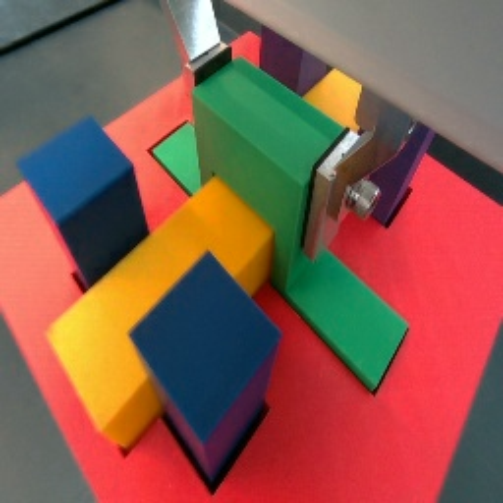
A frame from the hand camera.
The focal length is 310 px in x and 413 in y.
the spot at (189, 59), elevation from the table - 113 mm
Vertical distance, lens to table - 185 mm
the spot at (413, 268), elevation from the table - 54 mm
